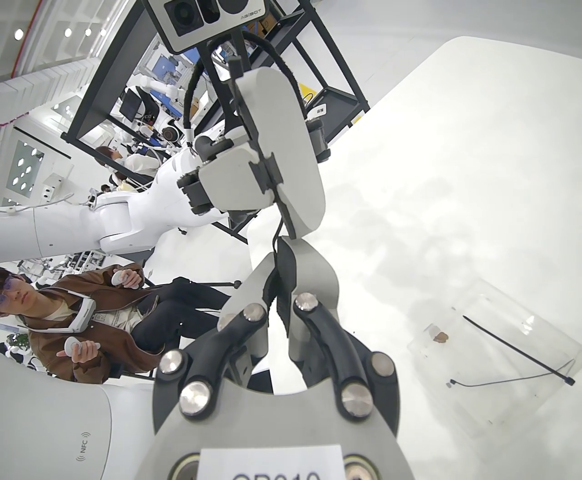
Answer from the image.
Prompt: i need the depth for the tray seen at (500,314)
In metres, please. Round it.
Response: 0.20 m.

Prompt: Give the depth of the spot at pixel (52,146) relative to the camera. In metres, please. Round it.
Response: 3.10 m.

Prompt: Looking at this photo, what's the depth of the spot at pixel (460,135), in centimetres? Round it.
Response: 30 cm.

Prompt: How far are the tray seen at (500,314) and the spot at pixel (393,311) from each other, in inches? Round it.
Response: 4 in.

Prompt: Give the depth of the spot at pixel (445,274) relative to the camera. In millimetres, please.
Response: 243 mm.

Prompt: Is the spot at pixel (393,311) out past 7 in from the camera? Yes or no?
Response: Yes.

